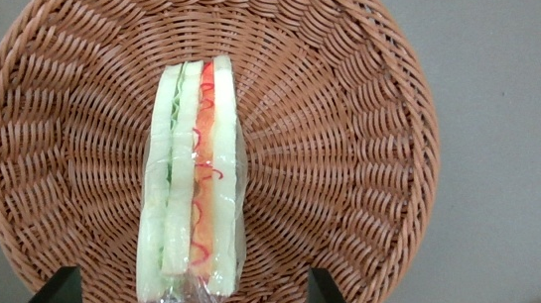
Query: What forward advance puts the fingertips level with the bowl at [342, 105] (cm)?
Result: About 12.0 cm.
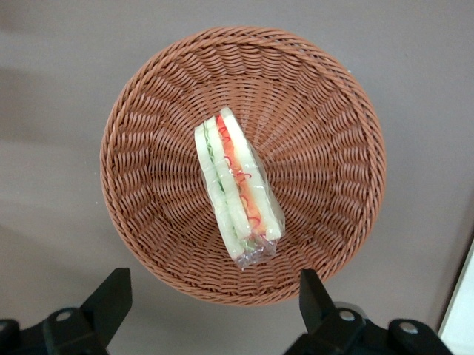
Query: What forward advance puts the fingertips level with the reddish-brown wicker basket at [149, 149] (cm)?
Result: About 18.5 cm.
